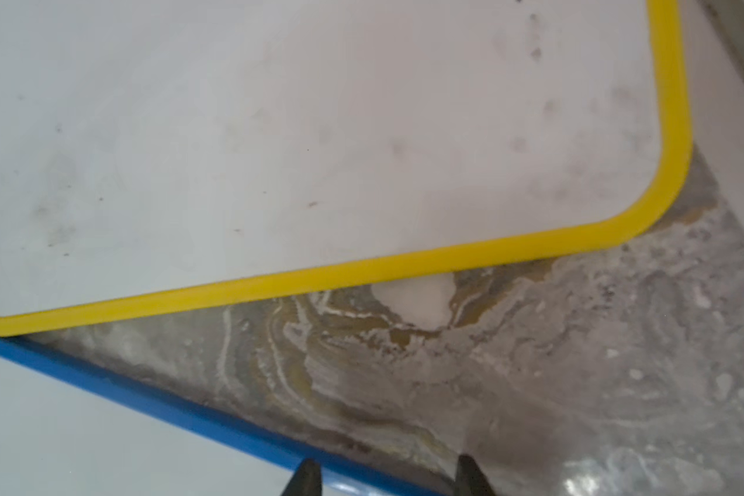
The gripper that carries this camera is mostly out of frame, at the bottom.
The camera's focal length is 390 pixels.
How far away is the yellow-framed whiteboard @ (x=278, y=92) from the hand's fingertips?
3.7 inches
